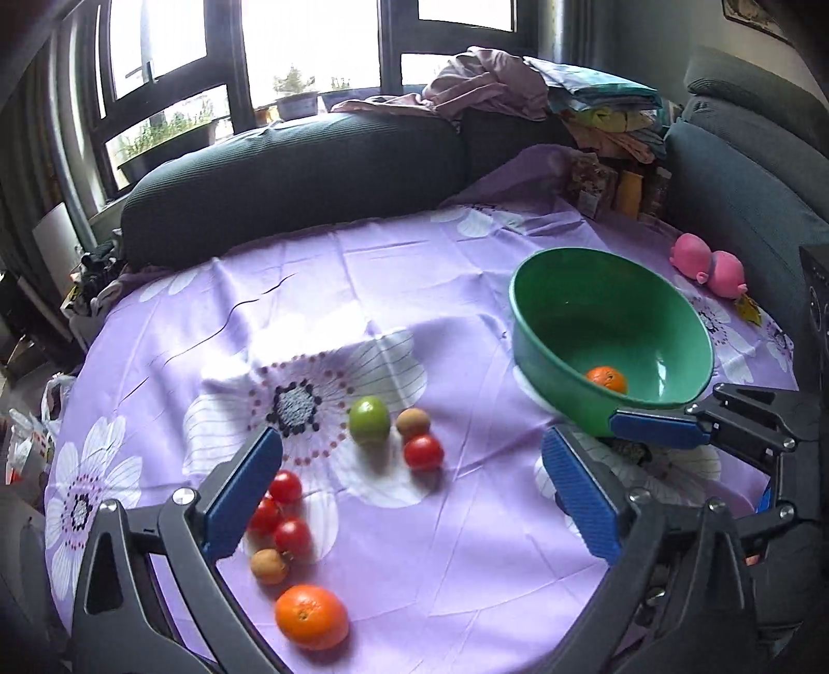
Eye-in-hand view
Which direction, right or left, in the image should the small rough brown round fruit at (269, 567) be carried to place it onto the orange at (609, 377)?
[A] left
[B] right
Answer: [B]
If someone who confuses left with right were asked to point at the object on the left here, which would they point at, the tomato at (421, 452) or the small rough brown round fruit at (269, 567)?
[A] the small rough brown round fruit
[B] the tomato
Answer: [B]
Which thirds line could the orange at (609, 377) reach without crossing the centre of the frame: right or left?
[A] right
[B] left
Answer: [A]
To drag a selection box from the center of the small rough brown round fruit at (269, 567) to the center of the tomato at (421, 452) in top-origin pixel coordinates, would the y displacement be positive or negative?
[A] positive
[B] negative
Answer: [B]
